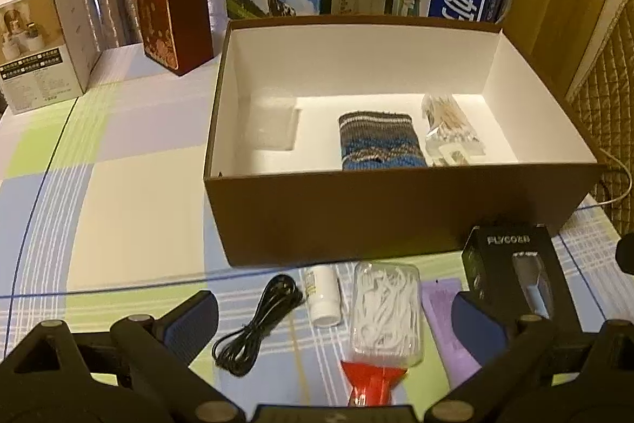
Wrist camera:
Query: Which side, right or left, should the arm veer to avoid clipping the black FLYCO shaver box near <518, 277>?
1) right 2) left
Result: 2
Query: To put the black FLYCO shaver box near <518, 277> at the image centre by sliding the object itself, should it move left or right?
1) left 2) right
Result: 1
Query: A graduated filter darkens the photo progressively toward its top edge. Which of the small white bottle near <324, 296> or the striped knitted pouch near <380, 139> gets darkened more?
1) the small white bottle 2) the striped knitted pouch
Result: 2
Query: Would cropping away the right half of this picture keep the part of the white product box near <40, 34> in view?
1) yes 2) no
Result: 1
